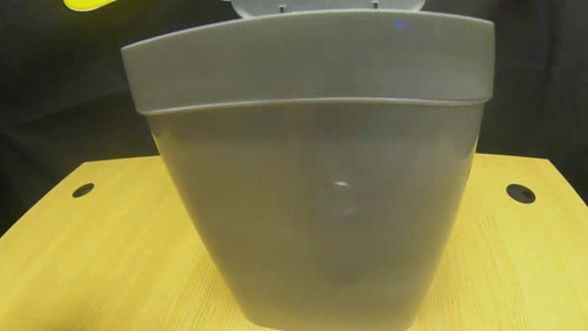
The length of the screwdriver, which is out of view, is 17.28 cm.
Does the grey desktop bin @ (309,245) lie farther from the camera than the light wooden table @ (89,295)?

No

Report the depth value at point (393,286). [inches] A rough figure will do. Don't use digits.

Eight inches

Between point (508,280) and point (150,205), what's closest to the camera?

Point (508,280)

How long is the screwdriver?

17.28 cm

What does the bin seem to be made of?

Plastic

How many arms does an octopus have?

An octopus has eight arms.

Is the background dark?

Yes, it is

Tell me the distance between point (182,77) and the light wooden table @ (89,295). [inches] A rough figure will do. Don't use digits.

Fourteen inches

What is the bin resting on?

A light wooden table

